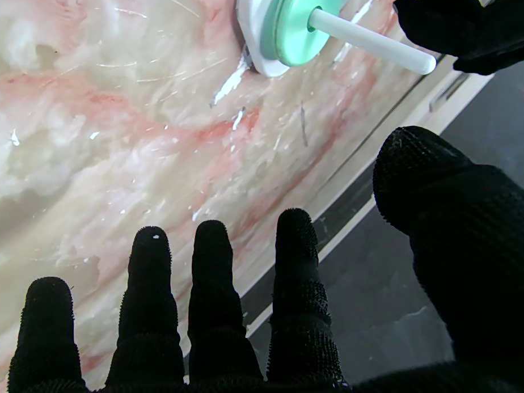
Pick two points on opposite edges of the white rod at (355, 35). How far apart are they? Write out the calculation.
Physical size ~ 7.8 cm
Edges: (310, 17), (434, 68)
Size in the image = sqrt((434 - 310)**2 + (68 - 17)**2) = 134 px
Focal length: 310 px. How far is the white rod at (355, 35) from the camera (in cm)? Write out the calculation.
Depth = focal length * physical size / size in the image = 310 * 7.8 / 134 = 18.0 cm
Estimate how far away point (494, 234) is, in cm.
5.6
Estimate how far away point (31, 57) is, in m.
0.120
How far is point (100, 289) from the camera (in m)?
0.262
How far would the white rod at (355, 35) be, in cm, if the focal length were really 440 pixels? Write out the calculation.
Depth = focal length * physical size / size in the image = 440 * 7.8 / 134 = 25.6 cm
